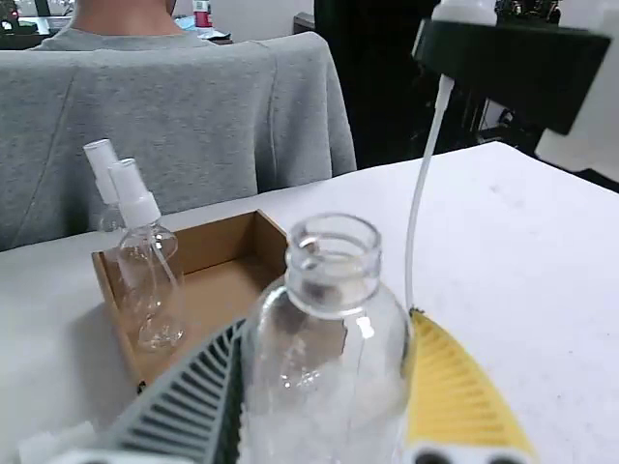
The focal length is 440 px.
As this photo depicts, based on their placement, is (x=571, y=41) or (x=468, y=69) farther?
(x=468, y=69)

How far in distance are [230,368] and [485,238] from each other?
440 mm

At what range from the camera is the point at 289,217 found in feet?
1.670

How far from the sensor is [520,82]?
12.6 cm

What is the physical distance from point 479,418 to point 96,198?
47.5 cm

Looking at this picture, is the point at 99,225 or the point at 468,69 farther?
the point at 99,225

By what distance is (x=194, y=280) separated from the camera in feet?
1.335

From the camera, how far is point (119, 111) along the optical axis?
42.9cm

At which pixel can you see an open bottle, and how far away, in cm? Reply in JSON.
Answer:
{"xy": [329, 330], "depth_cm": 9.8}

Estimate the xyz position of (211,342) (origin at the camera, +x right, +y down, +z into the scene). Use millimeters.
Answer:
(-24, 27, 107)

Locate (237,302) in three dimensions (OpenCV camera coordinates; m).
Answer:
(-0.064, 0.060, 0.385)

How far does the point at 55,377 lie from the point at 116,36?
35.5 centimetres

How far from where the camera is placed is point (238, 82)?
0.465m

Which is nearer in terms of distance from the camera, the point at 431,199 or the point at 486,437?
the point at 486,437

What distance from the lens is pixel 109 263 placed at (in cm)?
35.5

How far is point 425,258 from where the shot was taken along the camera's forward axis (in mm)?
450

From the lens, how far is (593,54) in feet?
0.355

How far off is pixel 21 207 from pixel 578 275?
0.564 meters
